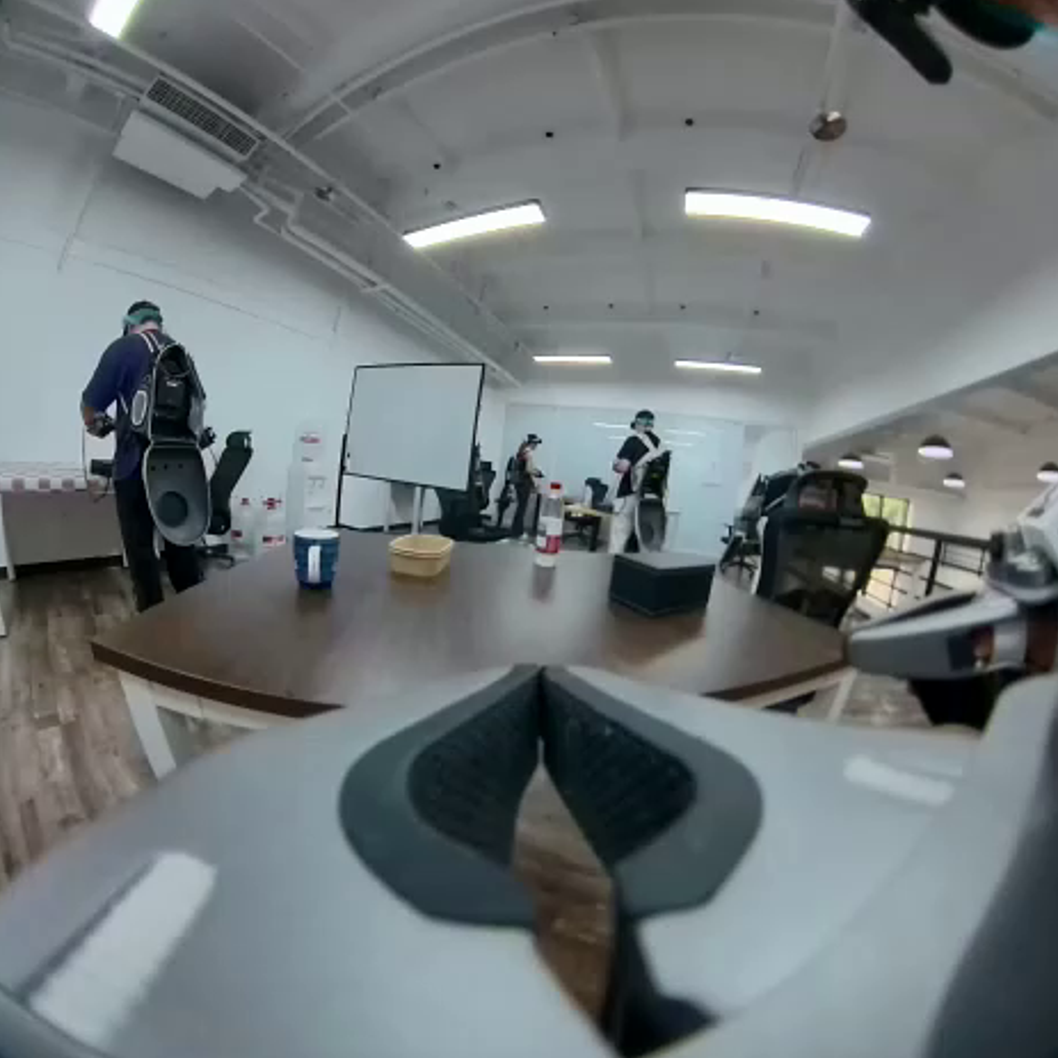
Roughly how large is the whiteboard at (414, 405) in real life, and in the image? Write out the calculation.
Actual size ~ 91.7 cm
Edges: (405, 481), (420, 365)
Apparent size = sqrt((420 - 405)**2 + (481 - 365)**2) = 117 px
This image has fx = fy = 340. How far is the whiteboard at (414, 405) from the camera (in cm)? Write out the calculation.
Distance = focal length * actual size / apparent size = 340 * 91.7 / 117 = 266.5 cm
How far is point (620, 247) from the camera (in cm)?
372.9
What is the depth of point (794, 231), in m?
2.642
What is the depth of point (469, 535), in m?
2.909
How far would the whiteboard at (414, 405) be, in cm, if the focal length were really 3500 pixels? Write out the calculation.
Distance = focal length * actual size / apparent size = 3500 * 91.7 / 117 = 2743.2 cm
